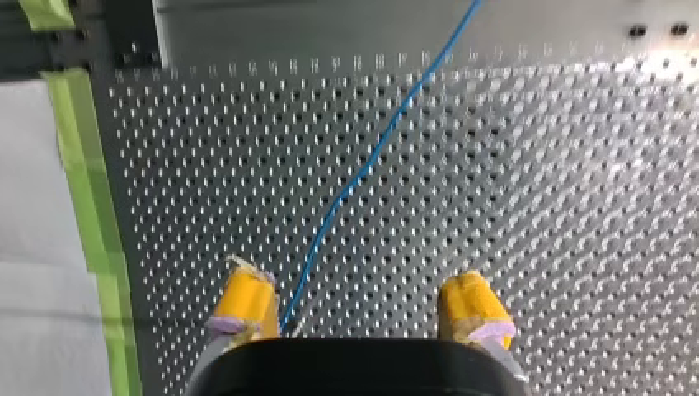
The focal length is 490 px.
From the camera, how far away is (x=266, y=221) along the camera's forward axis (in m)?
0.51

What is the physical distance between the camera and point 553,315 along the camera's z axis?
47.8 cm

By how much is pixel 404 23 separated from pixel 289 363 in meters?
0.40

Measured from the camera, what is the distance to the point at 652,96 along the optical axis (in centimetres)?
40.6

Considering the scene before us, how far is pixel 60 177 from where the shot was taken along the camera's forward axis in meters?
0.54

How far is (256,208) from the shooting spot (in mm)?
505

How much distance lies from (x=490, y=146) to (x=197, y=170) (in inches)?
11.38

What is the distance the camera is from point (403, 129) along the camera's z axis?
453mm

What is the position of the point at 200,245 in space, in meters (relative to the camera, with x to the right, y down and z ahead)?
(-0.161, 0.035, 0.530)

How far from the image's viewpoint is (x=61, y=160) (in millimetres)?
533

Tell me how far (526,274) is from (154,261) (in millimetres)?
390

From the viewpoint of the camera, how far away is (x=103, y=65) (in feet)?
1.61

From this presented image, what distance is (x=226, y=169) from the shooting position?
1.634 ft

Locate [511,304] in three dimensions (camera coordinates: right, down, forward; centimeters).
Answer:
(15.6, 9.0, 48.4)

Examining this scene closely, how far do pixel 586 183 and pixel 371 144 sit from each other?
0.19 meters

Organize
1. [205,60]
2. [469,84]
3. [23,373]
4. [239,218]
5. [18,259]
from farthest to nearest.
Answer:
[23,373] → [18,259] → [239,218] → [205,60] → [469,84]

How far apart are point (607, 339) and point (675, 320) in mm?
60

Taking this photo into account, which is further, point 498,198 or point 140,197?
point 140,197

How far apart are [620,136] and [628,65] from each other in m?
0.06

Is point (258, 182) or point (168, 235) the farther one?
point (168, 235)

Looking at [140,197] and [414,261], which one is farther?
[140,197]

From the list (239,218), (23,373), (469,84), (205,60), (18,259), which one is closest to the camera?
(469,84)

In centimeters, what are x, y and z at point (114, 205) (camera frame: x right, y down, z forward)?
(-25.5, -0.7, 53.6)
